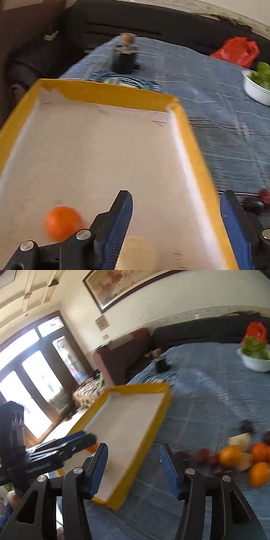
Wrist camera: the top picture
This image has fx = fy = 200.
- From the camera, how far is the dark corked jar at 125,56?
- 17.4in
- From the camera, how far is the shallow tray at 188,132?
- 10.1in
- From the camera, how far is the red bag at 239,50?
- 40.6in
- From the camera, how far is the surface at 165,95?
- 12.8in
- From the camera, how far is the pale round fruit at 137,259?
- 5.3in
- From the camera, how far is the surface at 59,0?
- 53.9in
